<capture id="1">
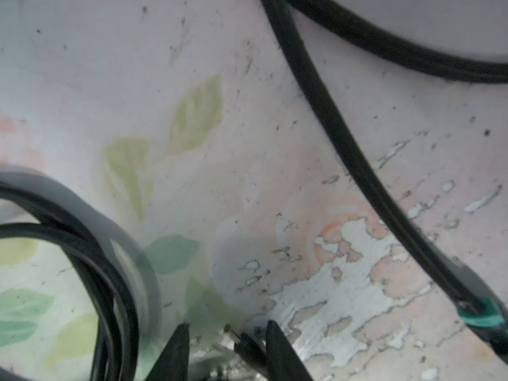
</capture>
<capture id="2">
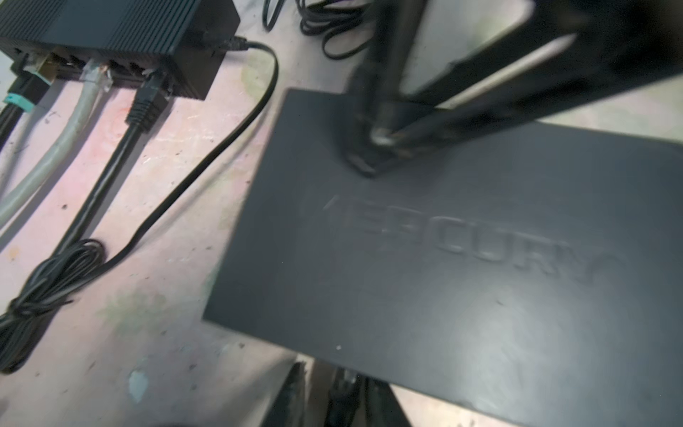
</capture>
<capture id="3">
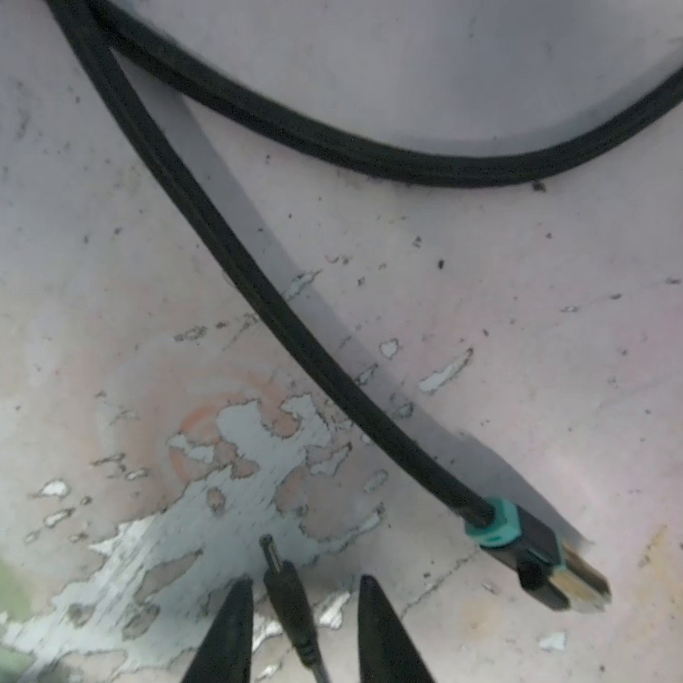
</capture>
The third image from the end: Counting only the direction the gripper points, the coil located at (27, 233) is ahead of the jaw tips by 0.3 inches.
